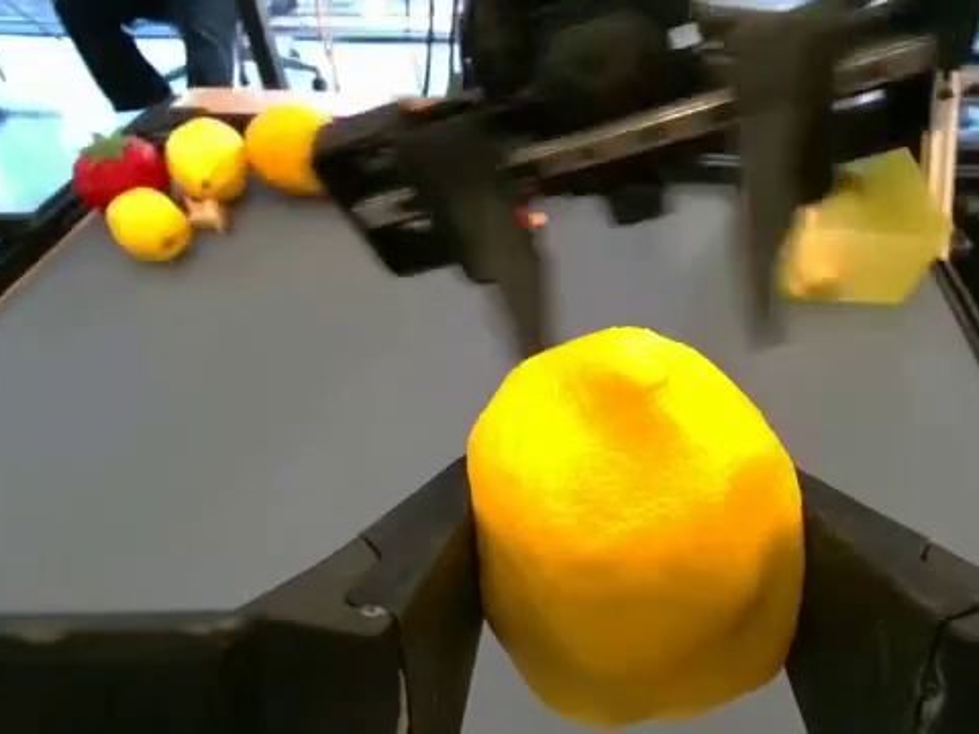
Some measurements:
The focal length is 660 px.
> Are the gripper fingertips closer than 2cm to the yellow lemon at (635, 518)?
No.
